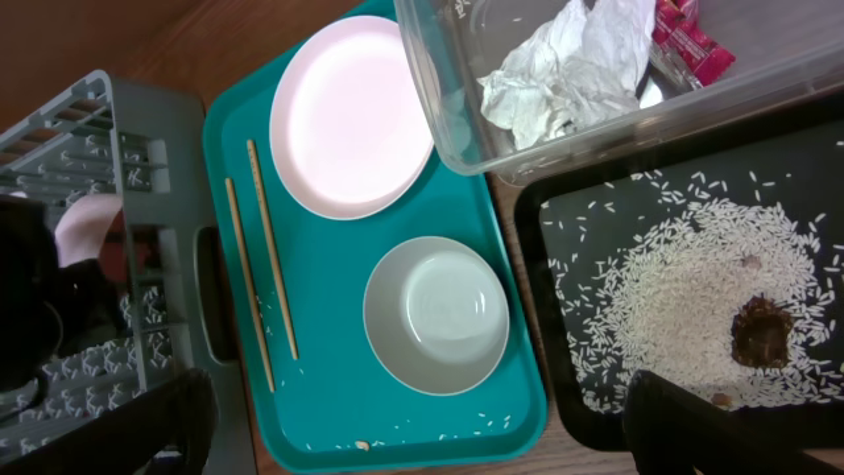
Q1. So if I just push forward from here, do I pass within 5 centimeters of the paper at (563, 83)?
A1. No

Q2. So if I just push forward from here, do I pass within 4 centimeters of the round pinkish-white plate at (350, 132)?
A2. No

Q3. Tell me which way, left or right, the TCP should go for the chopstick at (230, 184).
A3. Left

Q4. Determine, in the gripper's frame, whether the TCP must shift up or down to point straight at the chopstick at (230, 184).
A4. Down

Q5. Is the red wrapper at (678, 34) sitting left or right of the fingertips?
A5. Right

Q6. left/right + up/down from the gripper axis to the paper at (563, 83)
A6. 9 centimeters right, 5 centimeters up

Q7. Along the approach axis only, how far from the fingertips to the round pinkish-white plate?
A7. 34 centimeters

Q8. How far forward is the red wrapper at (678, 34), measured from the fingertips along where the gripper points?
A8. 22 centimeters

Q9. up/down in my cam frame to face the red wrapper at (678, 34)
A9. Up

